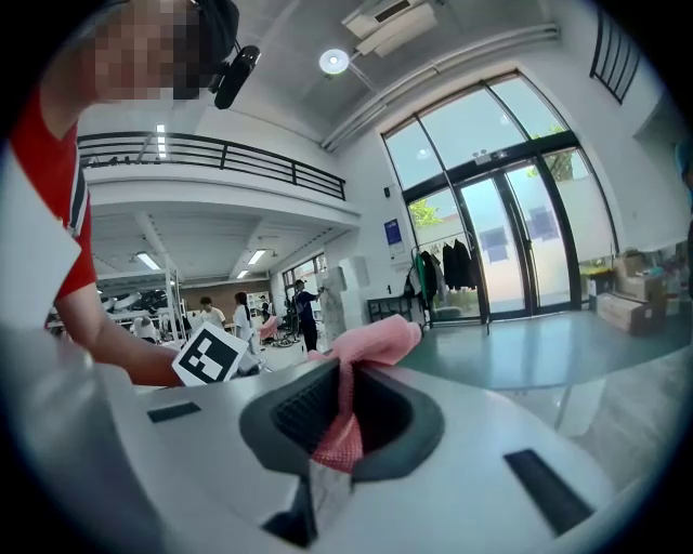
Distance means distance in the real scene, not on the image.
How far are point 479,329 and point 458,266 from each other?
1.004 metres

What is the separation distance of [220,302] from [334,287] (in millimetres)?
4516

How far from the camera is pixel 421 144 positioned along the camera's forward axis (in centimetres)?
248.7

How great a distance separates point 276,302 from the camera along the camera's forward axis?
5.231m

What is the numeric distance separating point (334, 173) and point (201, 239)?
10.576 ft

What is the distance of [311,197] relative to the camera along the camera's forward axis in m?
2.563

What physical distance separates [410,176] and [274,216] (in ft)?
8.500

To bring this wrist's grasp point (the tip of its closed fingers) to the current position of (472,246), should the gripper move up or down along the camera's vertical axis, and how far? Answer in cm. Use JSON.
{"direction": "up", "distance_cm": 55.4}

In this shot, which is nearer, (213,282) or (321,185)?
(321,185)

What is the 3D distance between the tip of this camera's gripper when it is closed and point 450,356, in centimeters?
204.8

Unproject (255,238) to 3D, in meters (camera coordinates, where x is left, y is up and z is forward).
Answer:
(1.938, 0.809, 3.004)

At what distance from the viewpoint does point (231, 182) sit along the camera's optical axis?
166.7cm

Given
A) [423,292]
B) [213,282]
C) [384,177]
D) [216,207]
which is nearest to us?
[216,207]

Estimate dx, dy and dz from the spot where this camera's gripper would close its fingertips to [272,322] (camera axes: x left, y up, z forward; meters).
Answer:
(2.431, -1.358, 4.635)

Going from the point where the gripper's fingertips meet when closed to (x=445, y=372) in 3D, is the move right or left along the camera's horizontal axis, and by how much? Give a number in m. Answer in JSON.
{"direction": "right", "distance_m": 0.942}

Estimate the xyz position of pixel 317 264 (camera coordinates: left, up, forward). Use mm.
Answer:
(973, 412, 4857)

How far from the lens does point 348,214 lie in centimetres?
321.0

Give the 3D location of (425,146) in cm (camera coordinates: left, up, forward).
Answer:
(-143.5, 252.2, 245.3)

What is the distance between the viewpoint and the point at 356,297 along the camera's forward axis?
304.8 cm

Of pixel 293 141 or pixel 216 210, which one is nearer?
pixel 216 210

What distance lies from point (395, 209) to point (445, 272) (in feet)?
4.612

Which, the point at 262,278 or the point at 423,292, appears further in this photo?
the point at 262,278

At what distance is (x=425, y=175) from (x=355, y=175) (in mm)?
1501

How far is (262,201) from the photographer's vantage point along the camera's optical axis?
202.7 centimetres

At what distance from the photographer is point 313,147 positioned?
318.6cm

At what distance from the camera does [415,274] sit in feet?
8.166

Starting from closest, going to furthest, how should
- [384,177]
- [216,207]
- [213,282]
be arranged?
[216,207] → [384,177] → [213,282]
